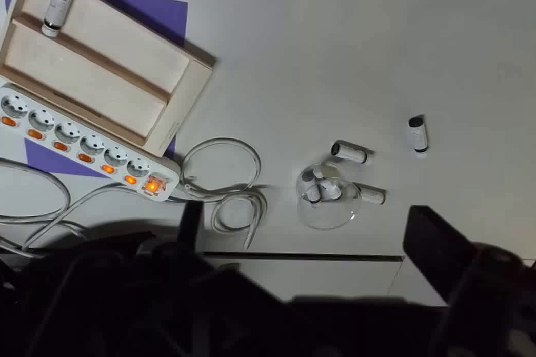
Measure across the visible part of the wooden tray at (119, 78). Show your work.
Physical size ≈ 18.3 cm
Edge pixels: (66, 112), (124, 14)
Apparent size = √((124 - 66)² + (112 - 14)²) = 114 px
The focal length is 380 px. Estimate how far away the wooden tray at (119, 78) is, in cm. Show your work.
Distance from the camera = focal length × physical size / apparent size = 380 × 18.3 / 114 = 61.0 cm
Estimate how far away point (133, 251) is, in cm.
72.1
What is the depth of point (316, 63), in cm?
60.8
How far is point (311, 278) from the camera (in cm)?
89.3
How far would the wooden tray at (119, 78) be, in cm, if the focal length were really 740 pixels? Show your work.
Distance from the camera = focal length × physical size / apparent size = 740 × 18.3 / 114 = 118.8 cm
